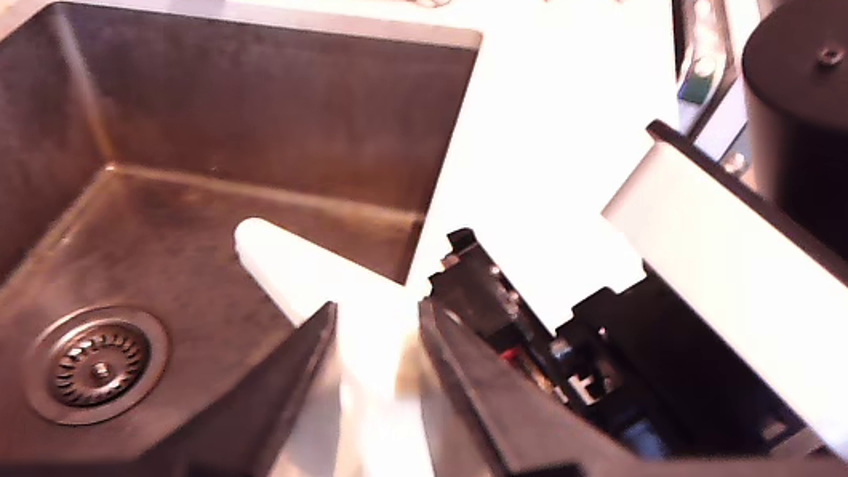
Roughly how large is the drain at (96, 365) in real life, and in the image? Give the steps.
Physical span ≈ 11.2 cm
Opposite edges: (26, 365), (164, 365)
Span in the image = 164 - 26 = 138 px
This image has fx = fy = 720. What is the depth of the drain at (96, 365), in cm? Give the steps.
Distance = focal length · physical span / span in the image = 720 · 11.2 / 138 = 58.4 cm
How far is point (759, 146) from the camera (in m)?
0.186
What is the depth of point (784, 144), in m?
0.176
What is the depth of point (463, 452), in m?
0.096
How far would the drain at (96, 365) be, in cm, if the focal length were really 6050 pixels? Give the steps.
Distance = focal length · physical span / span in the image = 6050 · 11.2 / 138 = 491.0 cm
